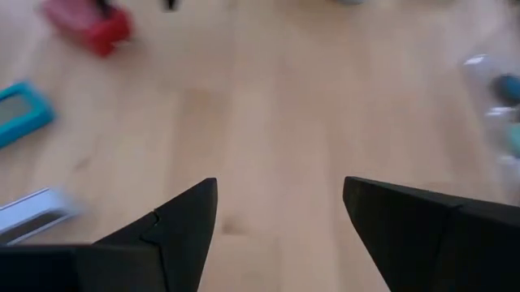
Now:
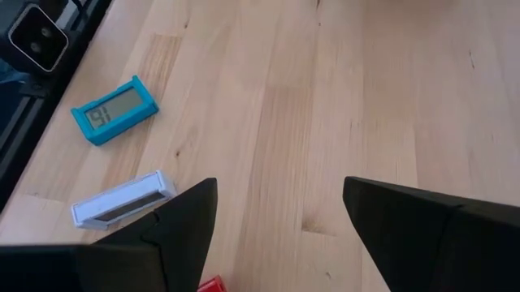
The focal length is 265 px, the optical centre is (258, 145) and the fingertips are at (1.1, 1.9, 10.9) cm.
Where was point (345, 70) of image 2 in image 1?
[258, 73]
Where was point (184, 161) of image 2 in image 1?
[87, 176]
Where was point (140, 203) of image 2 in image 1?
[31, 225]
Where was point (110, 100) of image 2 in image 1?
out of view
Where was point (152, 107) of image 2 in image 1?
[44, 116]
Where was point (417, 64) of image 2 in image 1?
[322, 69]
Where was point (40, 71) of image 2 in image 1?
out of view
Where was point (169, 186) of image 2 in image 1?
[69, 203]
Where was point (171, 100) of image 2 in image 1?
[72, 107]
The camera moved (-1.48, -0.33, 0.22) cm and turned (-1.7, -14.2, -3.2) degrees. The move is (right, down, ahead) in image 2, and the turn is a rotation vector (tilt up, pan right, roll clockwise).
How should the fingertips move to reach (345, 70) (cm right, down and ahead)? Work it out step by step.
In image 1: (258, 73)
Lens distortion: small, but the point shifts too little to triangulate reliably
Estimated depth ≈ 26.4 cm
Right of the camera = (x - centre x) × depth / focal length = (345 - 258) × 26.4 / 265 = 8.7 cm
Down from the camera = (y - centre y) × depth / focal length = (70 - 145) × 26.4 / 265 = -7.5 cm
Offset = (right, down, depth) - fingertips = (8.7, -7.5, 26.4) - (1.1, 1.9, 10.9) = (7.6, -9.4, 15.5) cm
Would the fingertips close on that exact spot? no
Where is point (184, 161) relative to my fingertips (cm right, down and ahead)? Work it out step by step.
In image 1: (87, 176)
Lens distortion: small, but the point shifts too little to triangulate reliably
Estimated depth ≈ 22.5 cm
Right of the camera = (x - centre x) × depth / focal length = (184 - 258) × 22.5 / 265 = -6.3 cm
Down from the camera = (y - centre y) × depth / focal length = (161 - 145) × 22.5 / 265 = 1.4 cm
Offset = (right, down, depth) - fingertips = (-6.3, 1.4, 22.5) - (1.1, 1.9, 10.9) = (-7.4, -0.5, 11.6) cm
Would the fingertips close on that exact spot? no
